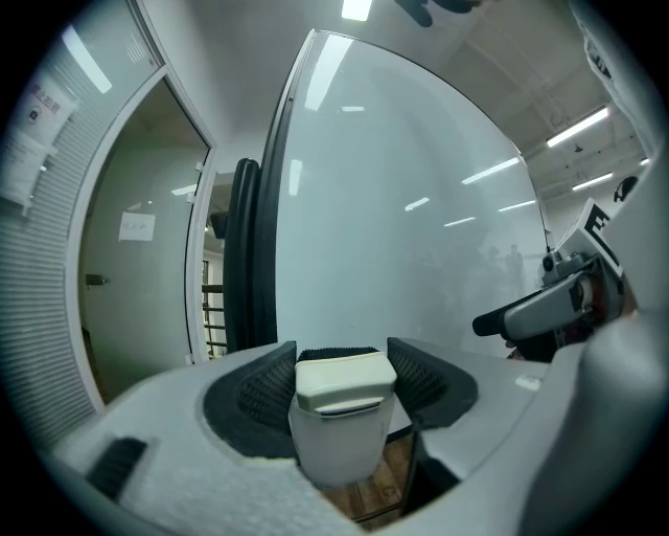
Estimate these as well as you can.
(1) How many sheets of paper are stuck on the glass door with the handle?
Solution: Just one
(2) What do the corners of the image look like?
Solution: Dark, from a fisheye lens
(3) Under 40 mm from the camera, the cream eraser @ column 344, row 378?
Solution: No
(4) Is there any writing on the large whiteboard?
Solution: No, the whiteboard has no writing on it.
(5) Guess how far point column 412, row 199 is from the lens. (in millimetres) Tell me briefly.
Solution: 169 mm from the camera.
